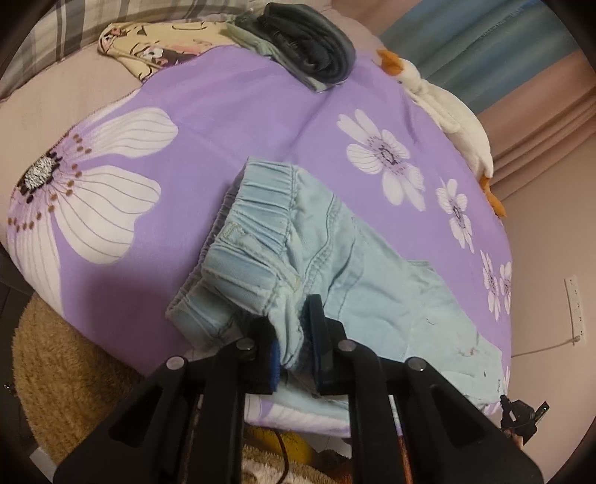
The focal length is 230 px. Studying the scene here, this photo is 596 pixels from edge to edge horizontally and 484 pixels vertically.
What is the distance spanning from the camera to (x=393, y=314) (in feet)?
0.66

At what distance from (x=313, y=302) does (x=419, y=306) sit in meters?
0.19

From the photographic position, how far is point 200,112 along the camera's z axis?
0.614 ft

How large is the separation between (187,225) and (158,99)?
0.466ft

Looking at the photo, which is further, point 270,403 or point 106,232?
point 270,403

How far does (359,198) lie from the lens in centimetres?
27.1

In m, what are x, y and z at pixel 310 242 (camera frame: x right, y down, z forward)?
(0.007, -0.001, 0.145)

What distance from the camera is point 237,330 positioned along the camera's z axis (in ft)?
0.35

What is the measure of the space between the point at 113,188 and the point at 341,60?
39.8cm

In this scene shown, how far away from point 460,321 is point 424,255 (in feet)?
0.43

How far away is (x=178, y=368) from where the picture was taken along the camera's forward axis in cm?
6.2

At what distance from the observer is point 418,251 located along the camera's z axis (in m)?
0.31

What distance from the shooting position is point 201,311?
0.11 metres

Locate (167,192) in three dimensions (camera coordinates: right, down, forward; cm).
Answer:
(-9.5, -3.7, 14.4)

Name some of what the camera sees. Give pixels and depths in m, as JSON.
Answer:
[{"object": "white plush duck", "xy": [447, 111], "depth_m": 0.619}, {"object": "bed", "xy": [231, 111], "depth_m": 0.211}, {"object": "pants", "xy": [354, 268], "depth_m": 0.177}]

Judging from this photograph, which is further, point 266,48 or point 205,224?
point 266,48

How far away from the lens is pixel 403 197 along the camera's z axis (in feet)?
1.15

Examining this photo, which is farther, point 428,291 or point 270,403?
point 428,291
